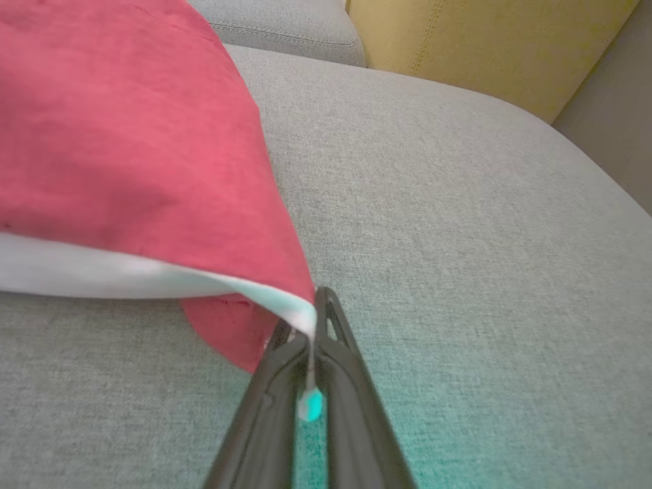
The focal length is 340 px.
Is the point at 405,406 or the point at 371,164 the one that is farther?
the point at 371,164

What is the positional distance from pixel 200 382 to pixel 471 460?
0.299ft

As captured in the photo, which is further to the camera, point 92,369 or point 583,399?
point 583,399

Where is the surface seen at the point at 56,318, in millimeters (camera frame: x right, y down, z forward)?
(-86, 23, 99)

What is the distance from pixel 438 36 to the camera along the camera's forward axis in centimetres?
48.2

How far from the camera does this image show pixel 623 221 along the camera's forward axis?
9.54 inches

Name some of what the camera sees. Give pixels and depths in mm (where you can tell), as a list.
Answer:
- grey cushion [483,238]: 180 mm
- red garment [62,136]

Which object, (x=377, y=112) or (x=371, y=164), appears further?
(x=377, y=112)

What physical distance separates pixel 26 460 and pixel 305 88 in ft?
0.829

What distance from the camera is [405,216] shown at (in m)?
0.174

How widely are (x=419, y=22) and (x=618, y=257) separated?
422 mm

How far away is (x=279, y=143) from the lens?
7.49 inches

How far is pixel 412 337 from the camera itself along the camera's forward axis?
0.422 feet

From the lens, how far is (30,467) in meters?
0.076

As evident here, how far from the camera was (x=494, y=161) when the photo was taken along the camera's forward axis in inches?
9.65

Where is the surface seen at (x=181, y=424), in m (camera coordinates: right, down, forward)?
(-0.042, 0.052, 0.091)

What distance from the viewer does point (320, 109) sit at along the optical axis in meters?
0.233

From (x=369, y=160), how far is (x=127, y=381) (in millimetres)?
164
